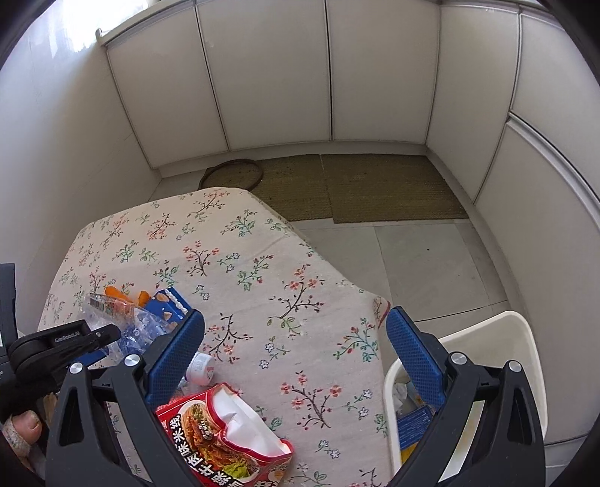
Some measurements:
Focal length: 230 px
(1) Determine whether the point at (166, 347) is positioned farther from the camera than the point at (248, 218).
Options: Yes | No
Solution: No
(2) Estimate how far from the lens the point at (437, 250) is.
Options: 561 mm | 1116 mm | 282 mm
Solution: 561 mm
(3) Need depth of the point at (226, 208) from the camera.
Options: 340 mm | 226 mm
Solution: 340 mm
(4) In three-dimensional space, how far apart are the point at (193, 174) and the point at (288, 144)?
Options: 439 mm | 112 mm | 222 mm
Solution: 439 mm
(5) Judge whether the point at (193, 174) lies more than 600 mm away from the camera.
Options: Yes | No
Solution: Yes
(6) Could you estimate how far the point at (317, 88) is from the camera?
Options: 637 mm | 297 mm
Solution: 637 mm
